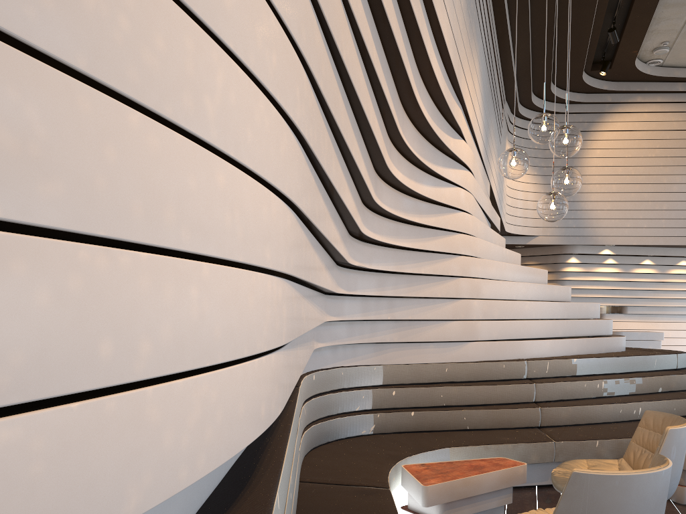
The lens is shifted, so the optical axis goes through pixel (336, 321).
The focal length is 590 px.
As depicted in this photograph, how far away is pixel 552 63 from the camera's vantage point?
10.2m

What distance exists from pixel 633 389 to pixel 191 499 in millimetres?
5349

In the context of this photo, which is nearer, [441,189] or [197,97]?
[197,97]

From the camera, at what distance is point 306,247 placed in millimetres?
1863

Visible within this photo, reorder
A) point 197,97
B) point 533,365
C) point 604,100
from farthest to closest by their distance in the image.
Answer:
point 604,100 > point 533,365 > point 197,97

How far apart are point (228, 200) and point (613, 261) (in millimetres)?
13274

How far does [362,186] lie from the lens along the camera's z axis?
3.07 m

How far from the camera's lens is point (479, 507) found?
3.58 metres

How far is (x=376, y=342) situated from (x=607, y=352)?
3.02 m

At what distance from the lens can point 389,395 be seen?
463 centimetres

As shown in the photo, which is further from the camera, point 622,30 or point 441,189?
point 622,30

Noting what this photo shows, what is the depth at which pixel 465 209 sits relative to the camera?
489 cm

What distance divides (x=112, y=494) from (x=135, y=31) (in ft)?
1.90

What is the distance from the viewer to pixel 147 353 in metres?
0.79

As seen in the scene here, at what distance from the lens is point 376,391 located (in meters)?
4.59

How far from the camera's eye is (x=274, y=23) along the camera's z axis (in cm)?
123

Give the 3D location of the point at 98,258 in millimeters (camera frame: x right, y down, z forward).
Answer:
(-278, -73, 691)

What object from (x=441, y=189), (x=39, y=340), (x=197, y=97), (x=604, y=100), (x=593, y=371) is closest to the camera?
(x=39, y=340)

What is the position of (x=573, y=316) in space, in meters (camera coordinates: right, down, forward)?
(2.47, -0.05, 6.15)

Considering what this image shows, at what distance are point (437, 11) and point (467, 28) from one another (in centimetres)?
152

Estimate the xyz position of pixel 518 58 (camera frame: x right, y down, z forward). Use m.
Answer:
(2.96, -4.25, 9.56)

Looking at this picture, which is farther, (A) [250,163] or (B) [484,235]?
(B) [484,235]

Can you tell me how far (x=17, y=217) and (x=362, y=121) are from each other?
7.11 feet
